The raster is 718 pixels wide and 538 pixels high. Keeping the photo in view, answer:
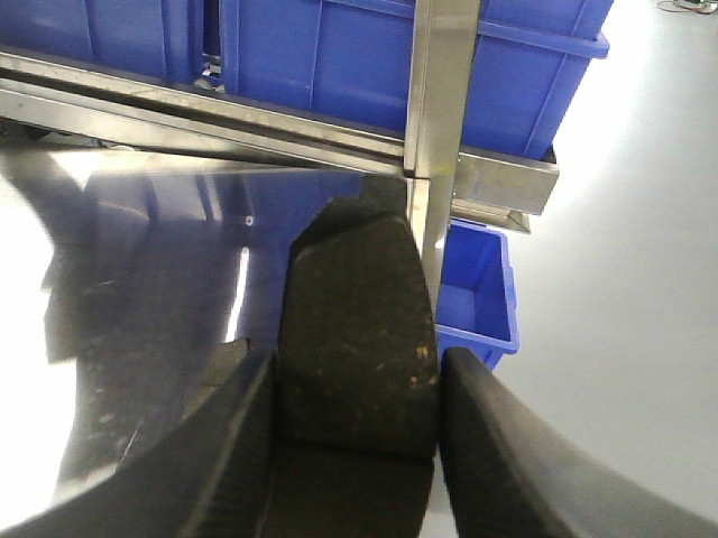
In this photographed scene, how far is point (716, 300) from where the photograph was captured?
68.09 inches

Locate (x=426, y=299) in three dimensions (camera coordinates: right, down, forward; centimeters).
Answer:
(1.5, 1.0, 12.1)

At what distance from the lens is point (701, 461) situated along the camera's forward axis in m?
1.328

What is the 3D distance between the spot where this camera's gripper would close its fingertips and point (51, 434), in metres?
0.360

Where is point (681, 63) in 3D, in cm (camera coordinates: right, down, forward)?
(182.4, -107.7, 315.8)

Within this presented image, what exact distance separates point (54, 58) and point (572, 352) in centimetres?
140.5

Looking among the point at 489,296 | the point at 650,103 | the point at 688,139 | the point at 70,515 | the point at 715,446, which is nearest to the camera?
the point at 70,515

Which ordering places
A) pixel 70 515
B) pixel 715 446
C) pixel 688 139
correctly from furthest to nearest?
pixel 688 139
pixel 715 446
pixel 70 515

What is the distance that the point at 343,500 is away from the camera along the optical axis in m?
0.111

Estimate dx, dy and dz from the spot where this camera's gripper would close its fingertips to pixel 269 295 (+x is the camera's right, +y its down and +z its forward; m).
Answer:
(-0.082, 0.009, 0.388)

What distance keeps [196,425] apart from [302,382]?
0.034 meters

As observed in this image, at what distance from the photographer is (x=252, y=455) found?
3.63 inches

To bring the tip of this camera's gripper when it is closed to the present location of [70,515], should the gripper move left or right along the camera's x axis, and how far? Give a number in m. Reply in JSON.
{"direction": "left", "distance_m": 0.032}

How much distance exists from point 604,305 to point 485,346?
802mm

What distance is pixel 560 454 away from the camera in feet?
0.257

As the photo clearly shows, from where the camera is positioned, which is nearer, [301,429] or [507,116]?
[301,429]

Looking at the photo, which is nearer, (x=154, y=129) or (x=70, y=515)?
(x=70, y=515)

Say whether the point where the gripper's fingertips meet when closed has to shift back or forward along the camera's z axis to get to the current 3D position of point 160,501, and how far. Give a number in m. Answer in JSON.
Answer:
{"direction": "back", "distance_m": 0.056}

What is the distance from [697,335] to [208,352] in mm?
1613

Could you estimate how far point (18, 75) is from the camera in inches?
28.88

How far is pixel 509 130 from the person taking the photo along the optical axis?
2.378ft

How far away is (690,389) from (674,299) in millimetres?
346

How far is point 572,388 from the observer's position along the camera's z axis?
147.3cm

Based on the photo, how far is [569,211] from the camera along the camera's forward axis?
2071mm

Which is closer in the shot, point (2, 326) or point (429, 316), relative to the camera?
point (429, 316)

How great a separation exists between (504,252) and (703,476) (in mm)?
711

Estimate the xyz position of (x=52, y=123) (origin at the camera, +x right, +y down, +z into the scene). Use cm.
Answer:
(-39.9, -16.8, 72.6)
